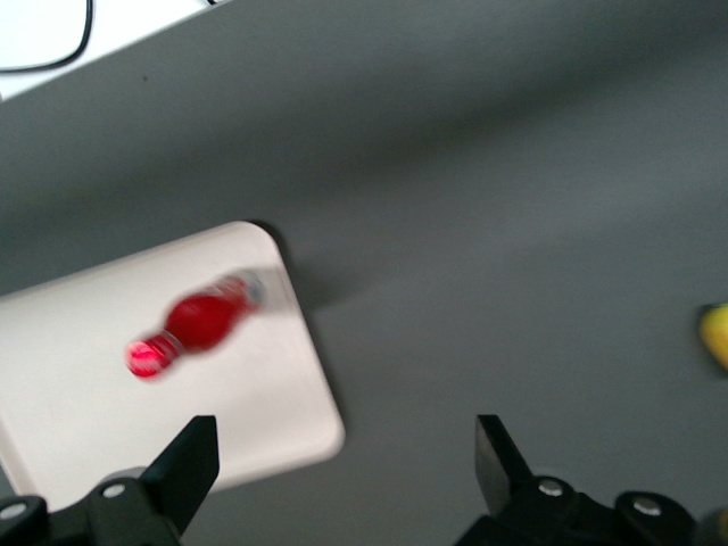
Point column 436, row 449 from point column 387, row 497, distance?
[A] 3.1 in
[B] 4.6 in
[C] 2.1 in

[A]

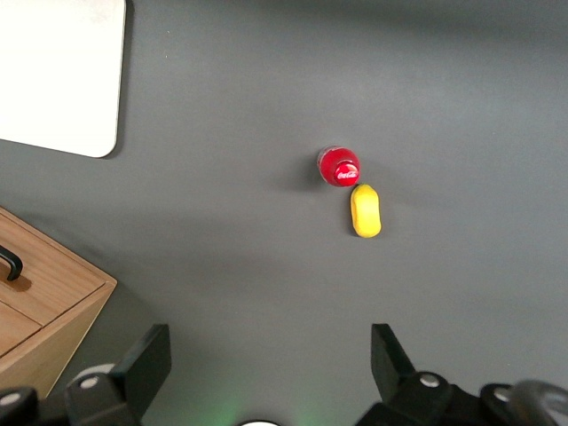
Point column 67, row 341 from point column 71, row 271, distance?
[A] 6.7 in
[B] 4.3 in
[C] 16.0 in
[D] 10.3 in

[B]

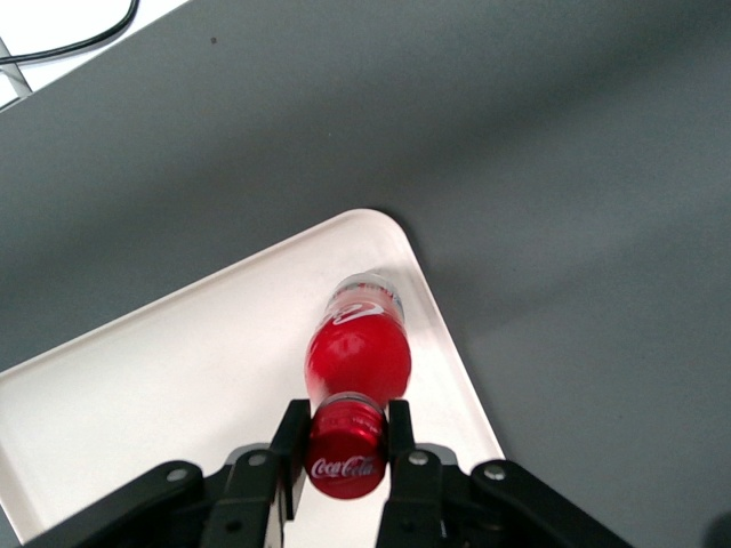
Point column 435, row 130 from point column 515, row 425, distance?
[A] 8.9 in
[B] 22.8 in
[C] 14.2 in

[A]

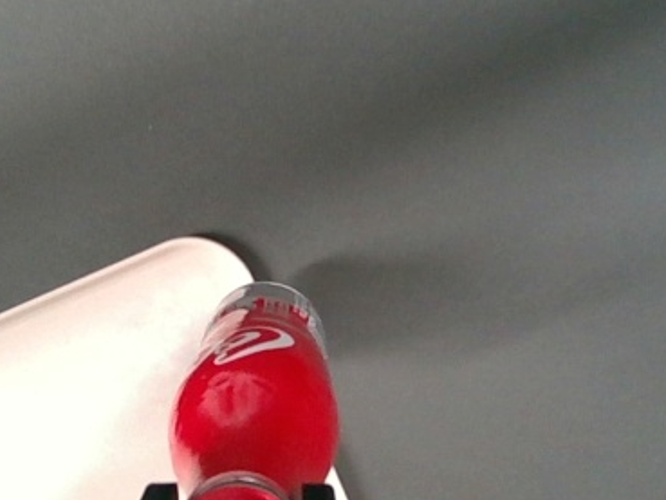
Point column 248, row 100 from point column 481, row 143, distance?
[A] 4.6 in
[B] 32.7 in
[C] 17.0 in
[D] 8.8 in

[A]

